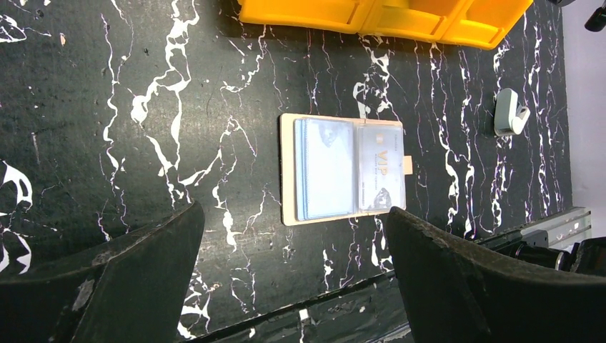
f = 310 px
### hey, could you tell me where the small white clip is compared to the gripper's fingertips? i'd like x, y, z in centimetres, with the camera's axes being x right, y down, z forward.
31.7, -10.7, 29.9

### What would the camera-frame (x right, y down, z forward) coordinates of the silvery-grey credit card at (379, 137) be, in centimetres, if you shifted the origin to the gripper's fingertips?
9.1, -5.8, 18.5

